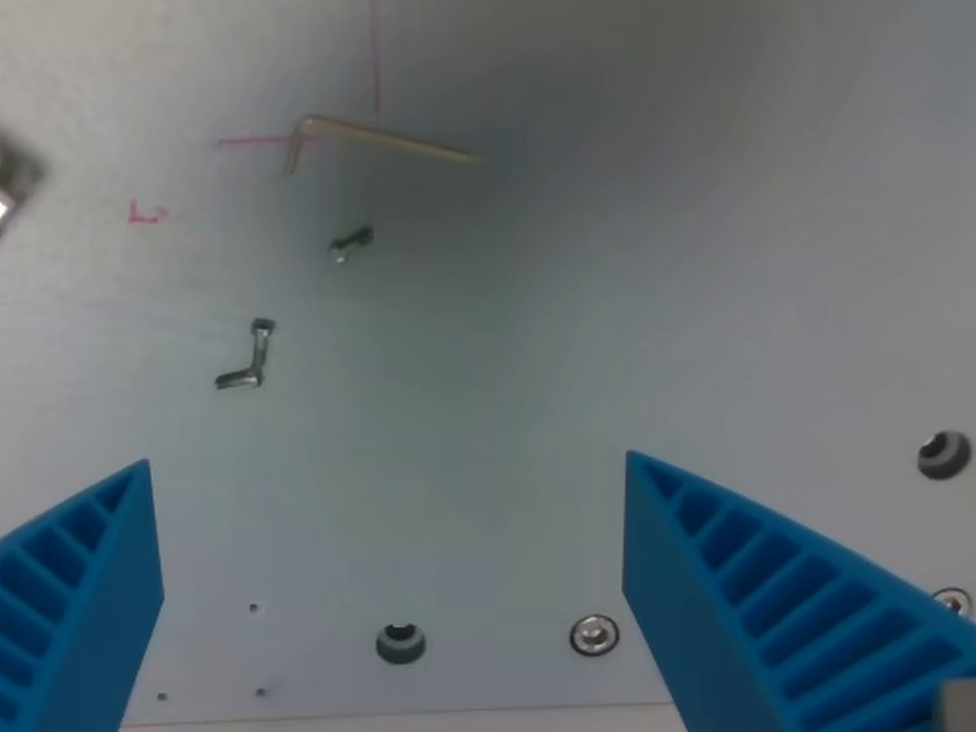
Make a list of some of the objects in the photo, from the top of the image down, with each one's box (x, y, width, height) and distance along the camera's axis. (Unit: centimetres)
- small metal screw: [329, 227, 45, 38]; 36.8 cm
- small metal screw: [933, 587, 39, 31]; 42.2 cm
- small metal screw: [569, 614, 51, 42]; 42.7 cm

